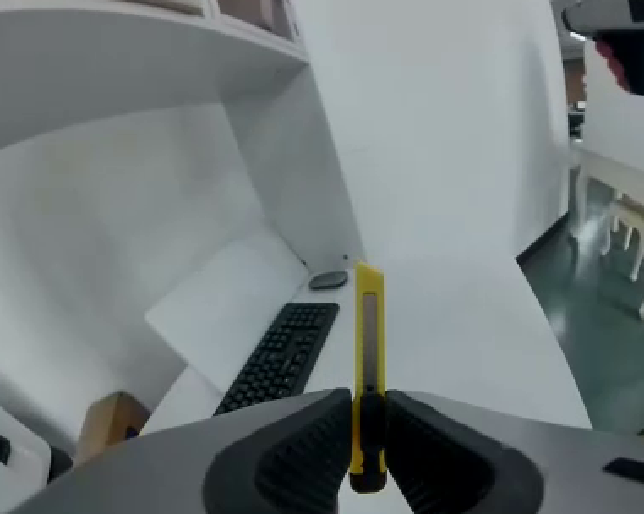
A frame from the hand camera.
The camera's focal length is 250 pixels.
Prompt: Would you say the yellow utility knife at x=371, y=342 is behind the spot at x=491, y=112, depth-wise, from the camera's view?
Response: No.

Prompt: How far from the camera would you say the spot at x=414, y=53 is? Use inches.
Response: 29.9 in.

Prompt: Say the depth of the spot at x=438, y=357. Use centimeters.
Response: 35.0 cm.

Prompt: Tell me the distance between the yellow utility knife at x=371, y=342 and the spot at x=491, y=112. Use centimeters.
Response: 138.7 cm.

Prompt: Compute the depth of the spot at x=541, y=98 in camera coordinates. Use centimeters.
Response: 112.8 cm.

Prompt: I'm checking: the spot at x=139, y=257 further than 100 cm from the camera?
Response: No.

